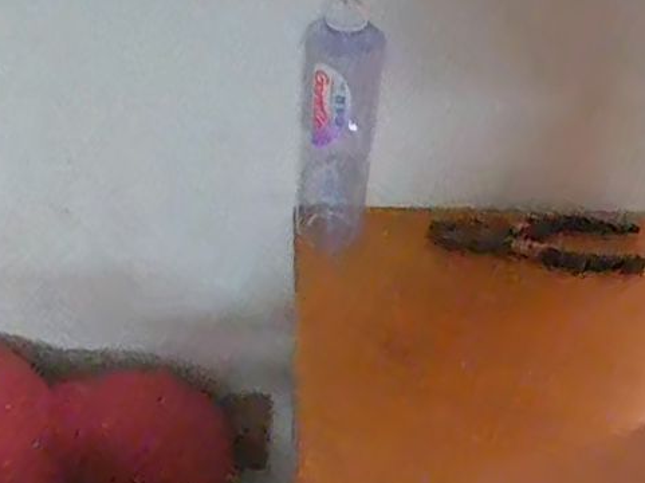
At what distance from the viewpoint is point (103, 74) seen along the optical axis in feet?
2.107

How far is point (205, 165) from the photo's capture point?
680mm

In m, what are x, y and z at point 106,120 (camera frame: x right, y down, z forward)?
(-0.191, -0.107, 0.664)

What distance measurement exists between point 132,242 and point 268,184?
16.6 centimetres

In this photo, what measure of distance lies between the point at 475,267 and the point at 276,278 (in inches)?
7.98

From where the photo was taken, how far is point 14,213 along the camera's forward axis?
28.15 inches

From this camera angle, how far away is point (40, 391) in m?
0.812

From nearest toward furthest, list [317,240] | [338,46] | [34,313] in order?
1. [338,46]
2. [317,240]
3. [34,313]

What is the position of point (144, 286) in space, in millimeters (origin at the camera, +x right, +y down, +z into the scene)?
(-190, 48, 799)

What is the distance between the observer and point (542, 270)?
0.717 metres

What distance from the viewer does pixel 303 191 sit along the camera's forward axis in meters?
0.696

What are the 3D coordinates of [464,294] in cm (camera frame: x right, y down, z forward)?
(14.2, 5.3, 75.2)

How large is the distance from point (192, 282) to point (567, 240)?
1.245 ft

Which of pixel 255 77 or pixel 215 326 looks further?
pixel 215 326

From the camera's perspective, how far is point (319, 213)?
28.09 inches

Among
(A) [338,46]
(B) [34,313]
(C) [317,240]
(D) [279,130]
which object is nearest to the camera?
(A) [338,46]

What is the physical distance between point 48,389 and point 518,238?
0.519 metres

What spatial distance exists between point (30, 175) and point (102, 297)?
174mm

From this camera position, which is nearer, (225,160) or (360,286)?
(225,160)

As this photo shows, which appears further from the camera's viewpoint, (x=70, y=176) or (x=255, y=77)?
(x=70, y=176)

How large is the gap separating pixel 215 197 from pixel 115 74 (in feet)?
0.470

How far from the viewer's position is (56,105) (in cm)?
65.6

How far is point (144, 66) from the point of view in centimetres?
63.4
